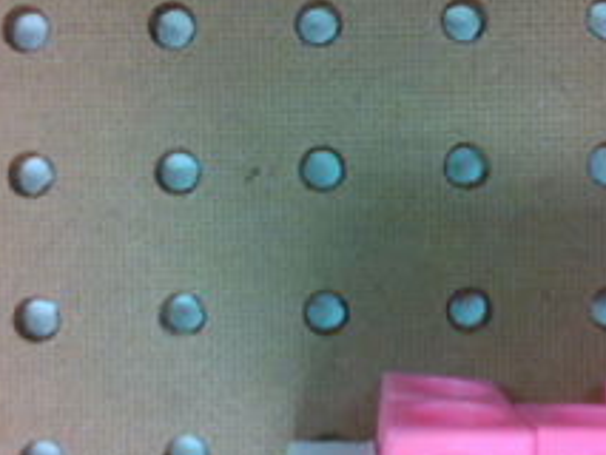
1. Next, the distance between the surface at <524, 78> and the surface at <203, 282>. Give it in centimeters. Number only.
6.5
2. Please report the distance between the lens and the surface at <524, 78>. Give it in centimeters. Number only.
14.7
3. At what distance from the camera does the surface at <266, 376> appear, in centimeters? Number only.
15.0
